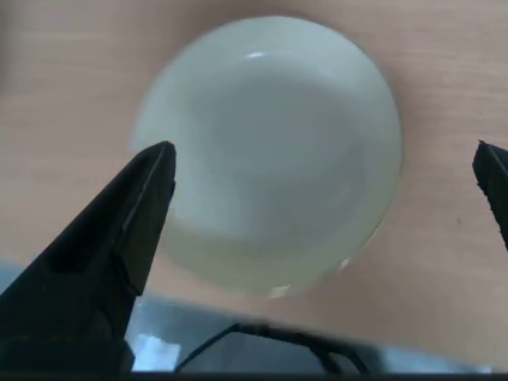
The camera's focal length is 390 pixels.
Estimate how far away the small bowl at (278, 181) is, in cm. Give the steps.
Real size ≈ 15.4 cm
Edge pixels: (237, 20), (306, 287)
Size in the image = √((306 − 237)² + (287 − 20)²) = 276 px
Depth = focal length × real size ÷ size in the image = 390 × 15.4 ÷ 276 = 21.8 cm
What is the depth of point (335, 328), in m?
0.18
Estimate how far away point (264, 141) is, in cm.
21.0
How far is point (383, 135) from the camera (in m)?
0.20
